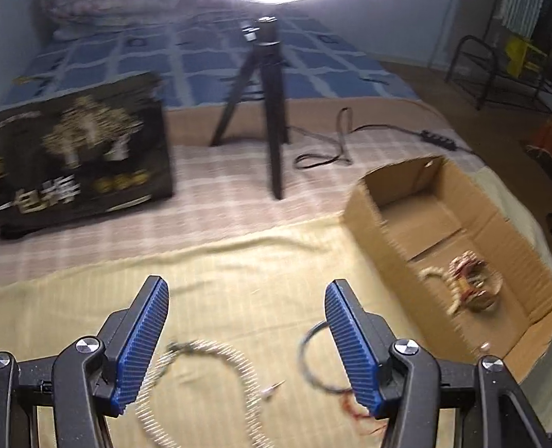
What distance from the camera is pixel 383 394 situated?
68mm

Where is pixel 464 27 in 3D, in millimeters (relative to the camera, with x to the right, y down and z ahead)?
(1370, -1329, 1621)

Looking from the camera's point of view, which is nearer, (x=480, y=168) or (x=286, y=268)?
(x=286, y=268)

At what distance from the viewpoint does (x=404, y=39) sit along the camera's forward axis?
1654mm

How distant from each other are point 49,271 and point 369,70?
814mm

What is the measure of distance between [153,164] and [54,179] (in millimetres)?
106

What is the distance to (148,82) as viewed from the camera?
0.248 meters

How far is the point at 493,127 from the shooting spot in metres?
1.405

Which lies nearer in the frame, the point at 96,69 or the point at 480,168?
the point at 480,168

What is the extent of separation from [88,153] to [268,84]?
0.646ft

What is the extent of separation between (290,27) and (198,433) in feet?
3.657

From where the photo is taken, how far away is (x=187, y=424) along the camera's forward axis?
7.99 inches

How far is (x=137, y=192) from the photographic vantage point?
0.313 meters

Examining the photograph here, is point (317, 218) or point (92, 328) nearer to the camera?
point (92, 328)

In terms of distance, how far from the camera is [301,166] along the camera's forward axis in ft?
1.356

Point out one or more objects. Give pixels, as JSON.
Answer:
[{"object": "dark bangle", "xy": [311, 357]}, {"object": "clothes rack", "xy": [546, 12]}, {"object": "white bead necklace", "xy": [243, 397]}]

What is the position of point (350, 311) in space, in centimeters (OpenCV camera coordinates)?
(2.4, 2.8, 9.8)

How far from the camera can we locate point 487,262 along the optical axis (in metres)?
0.342
